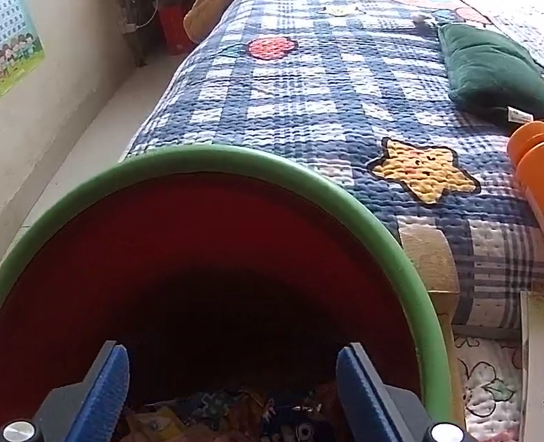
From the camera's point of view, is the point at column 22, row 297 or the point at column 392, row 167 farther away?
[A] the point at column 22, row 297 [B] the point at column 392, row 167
[B]
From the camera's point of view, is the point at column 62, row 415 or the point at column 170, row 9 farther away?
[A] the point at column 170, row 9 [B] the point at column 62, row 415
[A]
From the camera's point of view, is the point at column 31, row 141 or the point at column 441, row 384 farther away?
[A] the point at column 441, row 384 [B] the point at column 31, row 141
[B]
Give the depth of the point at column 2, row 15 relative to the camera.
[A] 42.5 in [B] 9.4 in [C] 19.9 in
[A]
